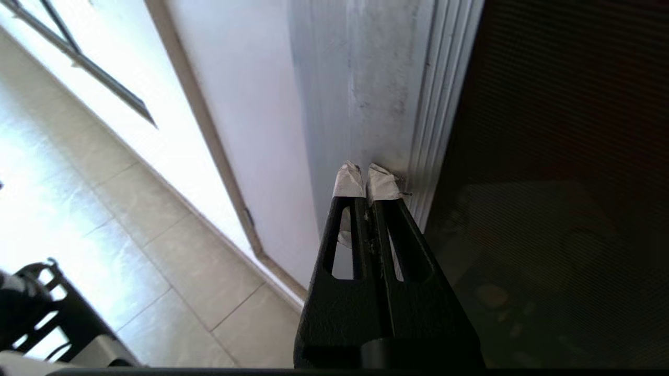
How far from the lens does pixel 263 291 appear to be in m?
1.501

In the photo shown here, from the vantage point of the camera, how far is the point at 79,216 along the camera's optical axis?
184.7 centimetres

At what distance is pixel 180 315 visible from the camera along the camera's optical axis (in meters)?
1.469

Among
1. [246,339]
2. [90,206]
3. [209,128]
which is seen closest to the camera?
[209,128]

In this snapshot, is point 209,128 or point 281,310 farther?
point 281,310

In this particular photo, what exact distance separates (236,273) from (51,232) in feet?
3.645

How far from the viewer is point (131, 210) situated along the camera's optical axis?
1.875 m

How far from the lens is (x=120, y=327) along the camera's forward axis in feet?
4.780

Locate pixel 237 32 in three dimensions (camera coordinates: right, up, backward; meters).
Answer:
(-0.148, 0.234, -0.498)

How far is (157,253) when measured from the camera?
168.2cm

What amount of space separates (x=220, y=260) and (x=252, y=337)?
0.416m

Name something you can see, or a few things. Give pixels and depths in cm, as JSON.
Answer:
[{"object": "tiled floor", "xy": [104, 208], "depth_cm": 188.7}]

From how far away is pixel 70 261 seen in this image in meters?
1.687

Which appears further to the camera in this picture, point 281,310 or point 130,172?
point 130,172

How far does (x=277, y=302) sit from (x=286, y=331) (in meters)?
0.135

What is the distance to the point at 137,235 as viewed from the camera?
176.5cm

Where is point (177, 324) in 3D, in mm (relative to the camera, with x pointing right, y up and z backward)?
(-686, -586, -1447)

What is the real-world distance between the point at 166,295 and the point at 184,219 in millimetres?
414
